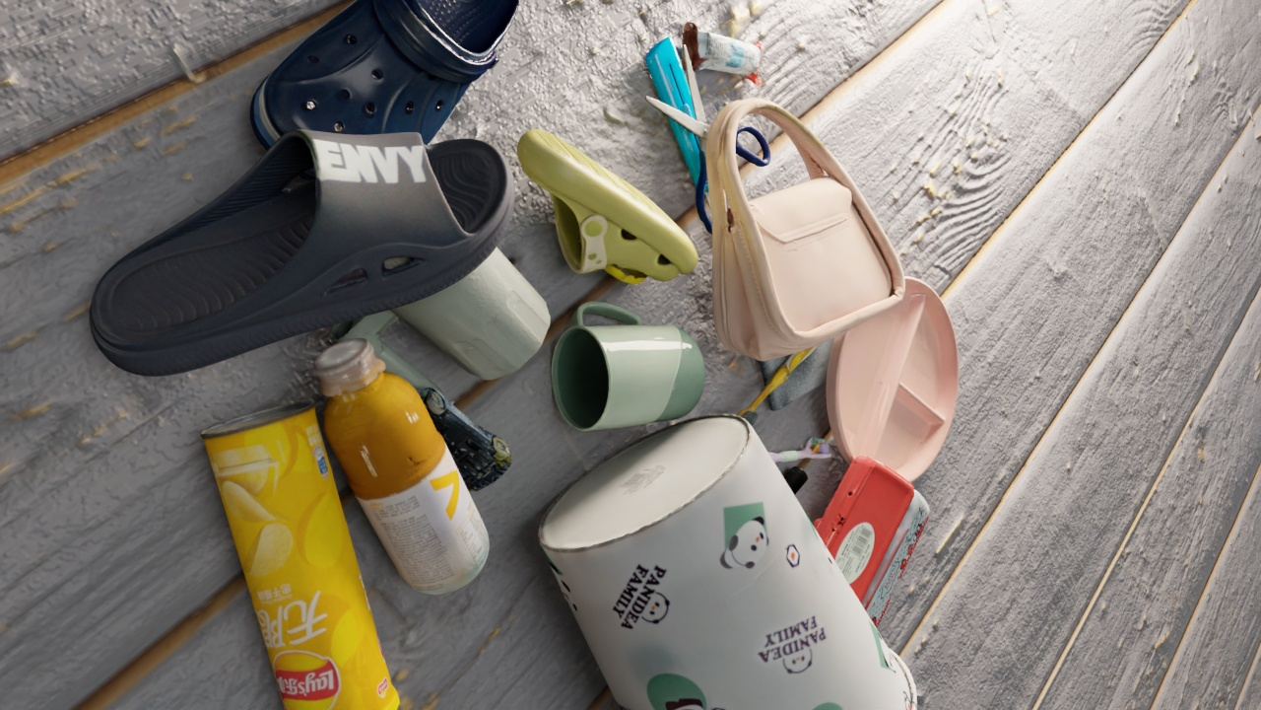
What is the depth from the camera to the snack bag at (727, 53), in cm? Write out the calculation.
Opposite edges: (682, 42), (758, 68)
True size parallel to the image plane ≈ 7.6 cm
Apparent size = √((758 - 682)² + (68 - 42)²) = 80 px
Focal length ≈ 900 px
Distance = focal length × true size / apparent size = 900 × 7.6 / 80 = 85.5 cm
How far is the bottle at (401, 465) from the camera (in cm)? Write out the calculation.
Opposite edges: (337, 343), (459, 588)
True size parallel to the image plane ≈ 18.4 cm
Apparent size = √((459 - 337)² + (588 - 343)²) = 274 px
Distance = focal length × true size / apparent size = 900 × 18.4 / 274 = 60.4 cm
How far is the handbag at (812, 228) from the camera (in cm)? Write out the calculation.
Opposite edges: (768, 100), (768, 360)
True size parallel to the image plane ≈ 24.0 cm
Apparent size = 360 - 100 = 260 px
Distance = focal length × true size / apparent size = 900 × 24.0 / 260 = 83.1 cm
